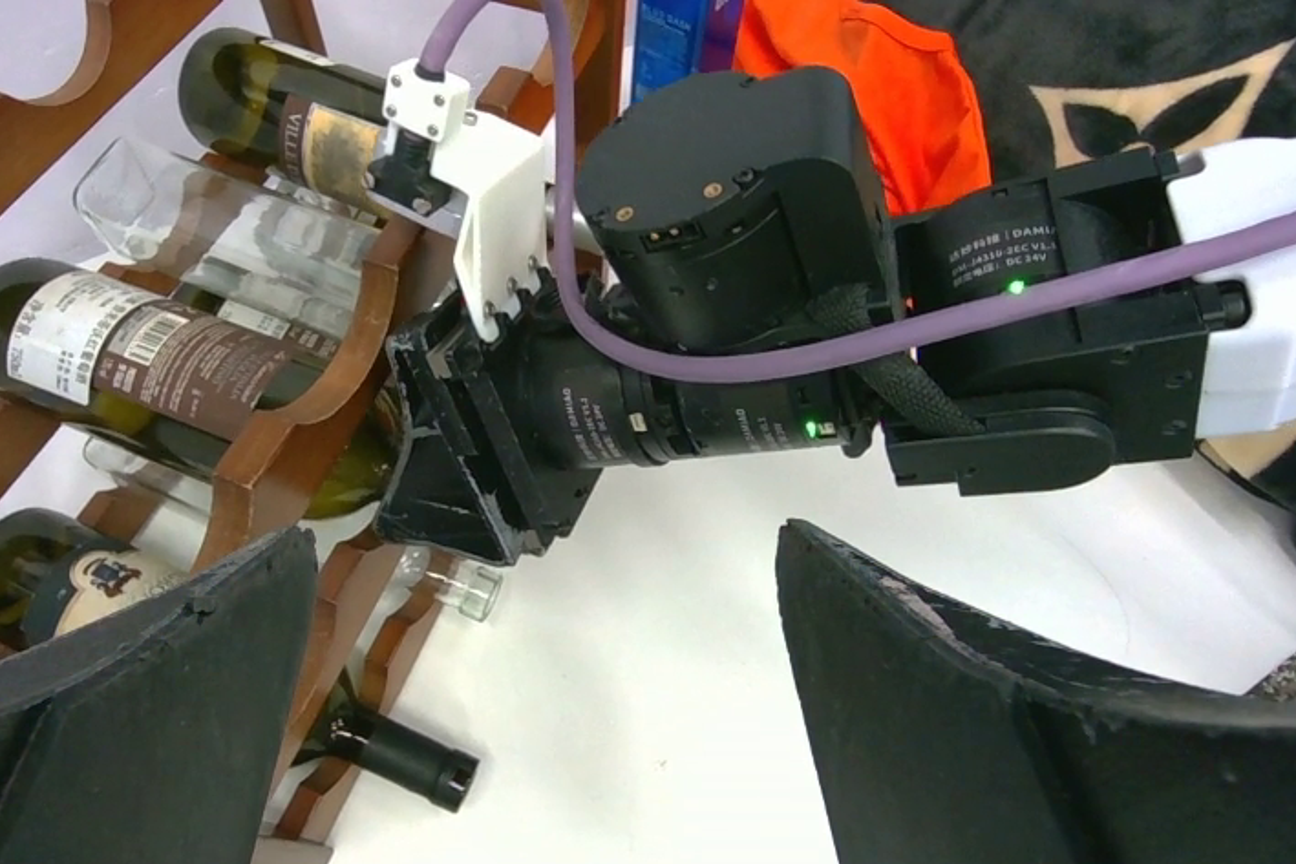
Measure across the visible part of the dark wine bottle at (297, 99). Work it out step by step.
Real size ≈ 7.0 cm
Endpoints: (273, 170), (314, 54)
Size in the image = √((314 − 273)² + (170 − 54)²) = 123 px
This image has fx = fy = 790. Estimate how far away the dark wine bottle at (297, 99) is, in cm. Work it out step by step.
Depth = focal length × real size / size in the image = 790 × 7.0 / 123 = 45.0 cm
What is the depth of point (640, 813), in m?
0.430
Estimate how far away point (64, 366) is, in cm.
35.1
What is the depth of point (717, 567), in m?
0.501
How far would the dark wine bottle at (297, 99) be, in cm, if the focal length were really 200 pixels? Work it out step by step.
Depth = focal length × real size / size in the image = 200 × 7.0 / 123 = 11.4 cm
